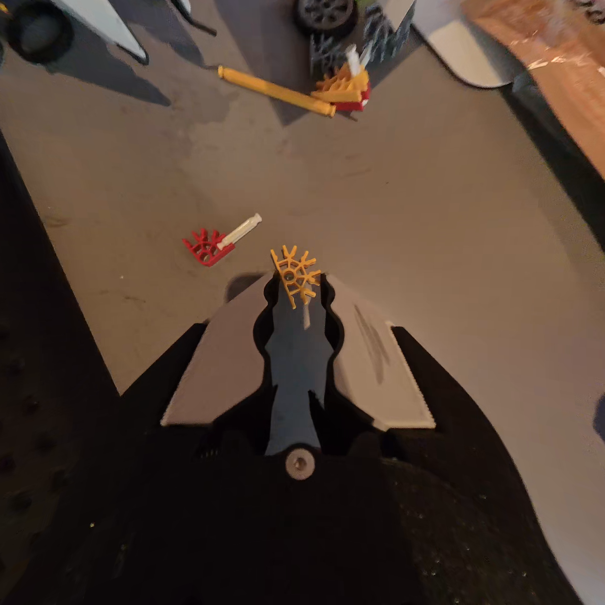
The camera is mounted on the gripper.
How do the spot at pixel <389, 444> and the spot at pixel <111, 330> compare, which is closer to the camera?
The spot at pixel <389, 444>.
Which object has the greater depth, the spot at pixel <368, 349> or the spot at pixel <329, 244>?
The spot at pixel <329, 244>.
Answer this for the image: the spot at pixel <180, 351> closer to the camera than the spot at pixel <596, 4>?
Yes.
